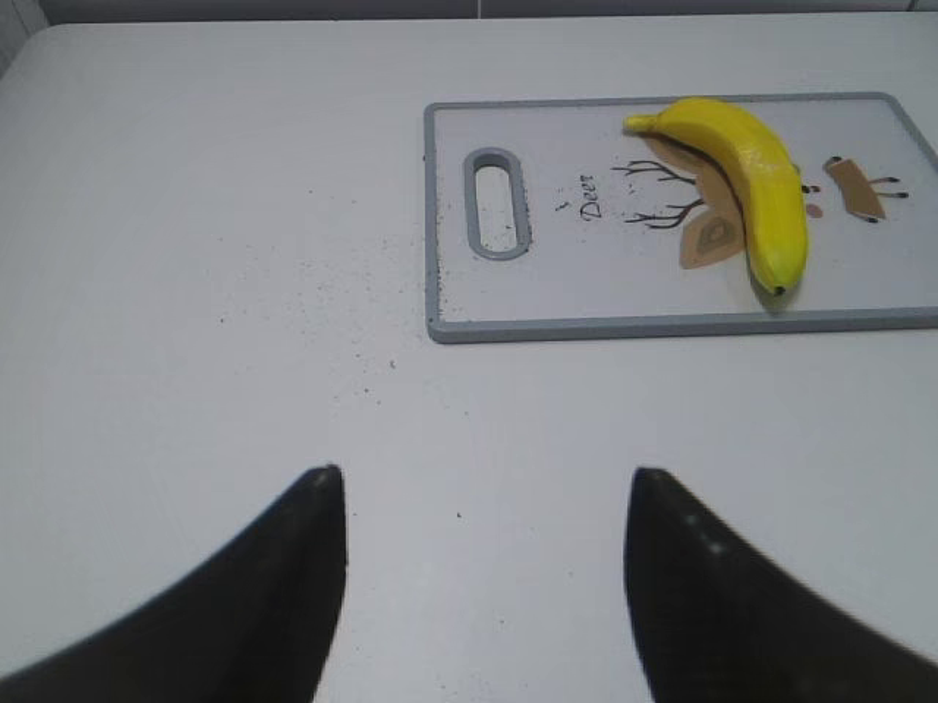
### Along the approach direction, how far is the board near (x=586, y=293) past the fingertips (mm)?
around 315 mm

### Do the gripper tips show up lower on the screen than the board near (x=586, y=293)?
yes

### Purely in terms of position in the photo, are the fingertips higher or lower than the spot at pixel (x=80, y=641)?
higher

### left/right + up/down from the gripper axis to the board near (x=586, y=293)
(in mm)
65 mm to the right and 58 mm down

